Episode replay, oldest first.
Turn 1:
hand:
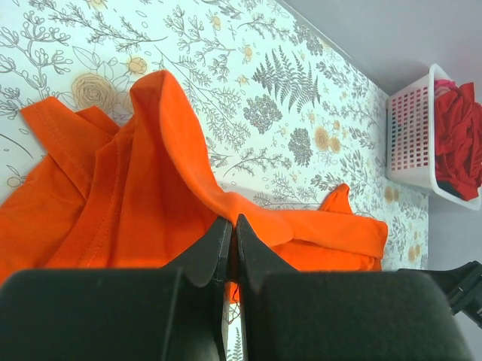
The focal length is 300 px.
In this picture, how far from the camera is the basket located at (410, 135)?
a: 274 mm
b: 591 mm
b: 591 mm
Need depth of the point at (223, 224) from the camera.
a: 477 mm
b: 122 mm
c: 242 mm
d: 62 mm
b: 122 mm
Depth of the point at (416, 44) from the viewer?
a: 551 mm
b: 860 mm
a: 551 mm
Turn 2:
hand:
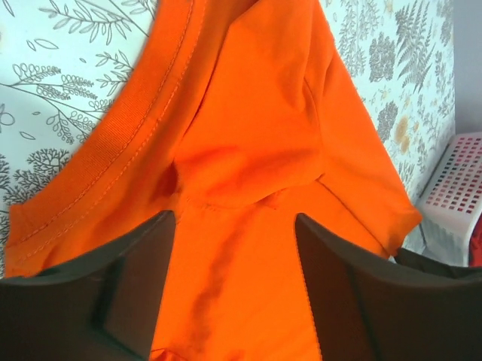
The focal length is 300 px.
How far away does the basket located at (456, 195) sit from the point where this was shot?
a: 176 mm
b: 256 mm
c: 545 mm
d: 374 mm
c: 545 mm
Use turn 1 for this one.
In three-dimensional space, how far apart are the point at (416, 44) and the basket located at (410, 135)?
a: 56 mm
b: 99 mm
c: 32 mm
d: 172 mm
d: 172 mm
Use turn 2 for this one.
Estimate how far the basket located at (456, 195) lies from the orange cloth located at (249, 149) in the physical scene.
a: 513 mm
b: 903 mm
a: 513 mm
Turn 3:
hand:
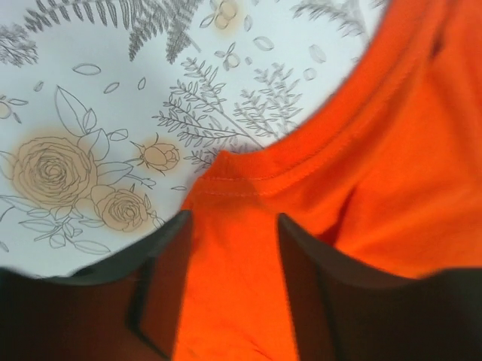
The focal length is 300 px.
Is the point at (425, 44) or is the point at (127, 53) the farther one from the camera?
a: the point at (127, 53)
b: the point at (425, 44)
b: the point at (425, 44)
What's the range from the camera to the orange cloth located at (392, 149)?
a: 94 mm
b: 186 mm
b: 186 mm
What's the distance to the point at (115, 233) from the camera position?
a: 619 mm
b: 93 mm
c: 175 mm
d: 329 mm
c: 175 mm
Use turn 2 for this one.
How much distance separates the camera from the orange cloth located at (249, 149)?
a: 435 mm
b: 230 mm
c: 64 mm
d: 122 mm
b: 230 mm
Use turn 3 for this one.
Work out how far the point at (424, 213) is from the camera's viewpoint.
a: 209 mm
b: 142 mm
a: 209 mm
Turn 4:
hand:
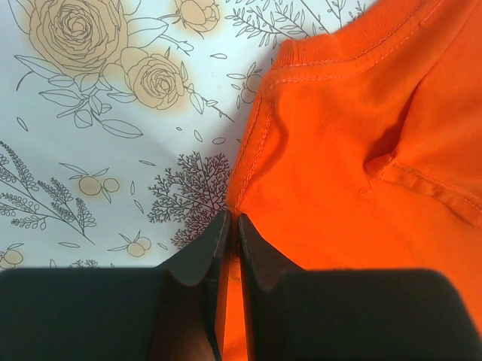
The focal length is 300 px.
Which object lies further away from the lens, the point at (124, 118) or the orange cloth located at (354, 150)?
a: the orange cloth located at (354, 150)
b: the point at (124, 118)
a: the orange cloth located at (354, 150)
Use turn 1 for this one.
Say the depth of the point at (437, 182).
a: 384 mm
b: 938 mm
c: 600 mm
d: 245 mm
c: 600 mm
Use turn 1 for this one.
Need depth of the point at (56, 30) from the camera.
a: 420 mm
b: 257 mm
b: 257 mm
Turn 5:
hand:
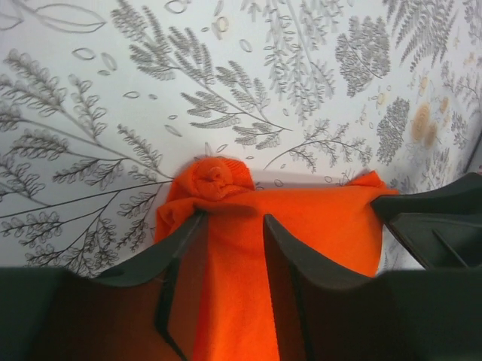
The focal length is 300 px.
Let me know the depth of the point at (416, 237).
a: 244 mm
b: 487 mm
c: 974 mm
a: 244 mm
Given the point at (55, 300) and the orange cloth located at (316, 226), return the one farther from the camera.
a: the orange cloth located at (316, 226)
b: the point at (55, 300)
a: the orange cloth located at (316, 226)
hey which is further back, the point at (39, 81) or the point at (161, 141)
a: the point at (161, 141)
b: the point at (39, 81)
a: the point at (161, 141)
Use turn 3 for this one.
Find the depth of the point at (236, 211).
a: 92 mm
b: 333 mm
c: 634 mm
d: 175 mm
d: 175 mm
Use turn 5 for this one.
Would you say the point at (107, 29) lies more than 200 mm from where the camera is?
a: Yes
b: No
b: No
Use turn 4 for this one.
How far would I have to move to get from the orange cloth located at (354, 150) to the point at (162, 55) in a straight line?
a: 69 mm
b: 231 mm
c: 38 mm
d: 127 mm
d: 127 mm
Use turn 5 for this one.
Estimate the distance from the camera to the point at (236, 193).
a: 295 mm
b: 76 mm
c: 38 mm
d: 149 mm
d: 149 mm
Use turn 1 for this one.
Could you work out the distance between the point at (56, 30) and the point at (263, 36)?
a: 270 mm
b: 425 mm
a: 270 mm
